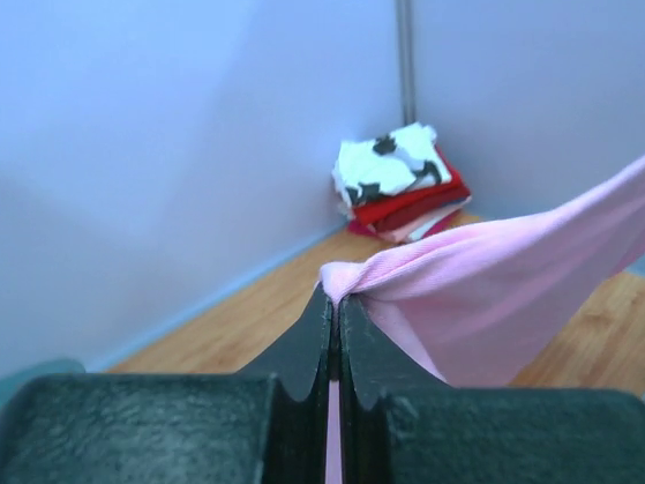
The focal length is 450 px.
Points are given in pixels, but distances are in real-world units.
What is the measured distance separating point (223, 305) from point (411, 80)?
0.72 meters

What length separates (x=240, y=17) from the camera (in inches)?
32.48

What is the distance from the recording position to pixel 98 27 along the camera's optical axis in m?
0.69

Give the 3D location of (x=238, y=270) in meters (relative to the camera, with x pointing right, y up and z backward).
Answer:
(-0.188, -0.064, -1.016)

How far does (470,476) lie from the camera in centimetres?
2.9

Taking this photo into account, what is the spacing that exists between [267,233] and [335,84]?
371 millimetres

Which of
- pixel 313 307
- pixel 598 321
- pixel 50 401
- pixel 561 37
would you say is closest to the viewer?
pixel 50 401

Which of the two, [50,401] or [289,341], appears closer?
[50,401]

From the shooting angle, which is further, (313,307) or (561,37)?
(561,37)

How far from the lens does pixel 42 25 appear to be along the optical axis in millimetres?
648

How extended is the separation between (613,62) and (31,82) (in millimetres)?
947

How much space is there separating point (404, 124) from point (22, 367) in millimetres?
1000

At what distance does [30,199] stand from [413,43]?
0.88m

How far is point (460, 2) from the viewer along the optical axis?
940 mm

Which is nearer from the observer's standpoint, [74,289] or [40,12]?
[40,12]

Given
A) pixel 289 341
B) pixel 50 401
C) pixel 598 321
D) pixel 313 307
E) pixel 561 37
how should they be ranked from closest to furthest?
pixel 50 401, pixel 289 341, pixel 313 307, pixel 598 321, pixel 561 37

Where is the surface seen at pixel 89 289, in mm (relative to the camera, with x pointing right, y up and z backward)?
(-418, -85, -819)

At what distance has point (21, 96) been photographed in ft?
2.17

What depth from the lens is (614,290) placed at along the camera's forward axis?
0.82 m

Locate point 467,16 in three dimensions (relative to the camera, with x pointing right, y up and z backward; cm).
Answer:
(31.1, 48.2, -94.2)

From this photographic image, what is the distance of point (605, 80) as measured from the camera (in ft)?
2.58

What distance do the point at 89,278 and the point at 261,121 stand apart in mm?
440

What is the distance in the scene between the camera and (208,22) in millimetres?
792
